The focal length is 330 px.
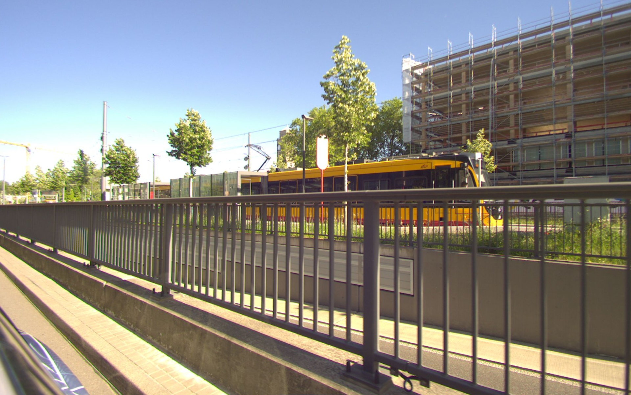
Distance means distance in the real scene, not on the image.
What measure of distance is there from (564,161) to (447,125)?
13688mm

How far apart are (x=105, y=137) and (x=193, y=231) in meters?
19.3

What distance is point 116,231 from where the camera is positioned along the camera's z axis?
430 centimetres

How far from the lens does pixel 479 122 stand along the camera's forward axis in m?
42.0

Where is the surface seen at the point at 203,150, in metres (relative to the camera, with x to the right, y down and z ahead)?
(-5.54, -2.29, 16.90)

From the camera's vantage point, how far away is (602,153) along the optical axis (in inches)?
1307

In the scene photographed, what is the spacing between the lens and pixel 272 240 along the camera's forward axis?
10606mm

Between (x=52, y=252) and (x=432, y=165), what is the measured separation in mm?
12619

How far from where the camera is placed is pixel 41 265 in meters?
6.41

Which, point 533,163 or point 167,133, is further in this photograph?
point 533,163

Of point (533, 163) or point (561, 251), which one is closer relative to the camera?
point (561, 251)

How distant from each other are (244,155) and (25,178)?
37783 mm

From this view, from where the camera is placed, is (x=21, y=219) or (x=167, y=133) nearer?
(x=21, y=219)

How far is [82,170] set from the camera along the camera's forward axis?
30047 mm

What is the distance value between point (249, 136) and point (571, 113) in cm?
3538

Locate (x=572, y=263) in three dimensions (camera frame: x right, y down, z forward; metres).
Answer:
(4.45, 1.11, 5.57)

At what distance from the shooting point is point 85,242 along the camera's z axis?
16.5 ft

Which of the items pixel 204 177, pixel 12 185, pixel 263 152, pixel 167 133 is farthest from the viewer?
pixel 12 185

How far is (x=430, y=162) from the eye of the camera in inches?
540

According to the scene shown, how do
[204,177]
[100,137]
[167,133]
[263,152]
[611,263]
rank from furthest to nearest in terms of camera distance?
[100,137], [263,152], [204,177], [167,133], [611,263]

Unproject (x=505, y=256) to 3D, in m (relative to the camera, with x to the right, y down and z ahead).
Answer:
(3.74, 1.12, 6.30)

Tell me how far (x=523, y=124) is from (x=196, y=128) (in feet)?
142

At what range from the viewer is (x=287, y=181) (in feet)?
63.5
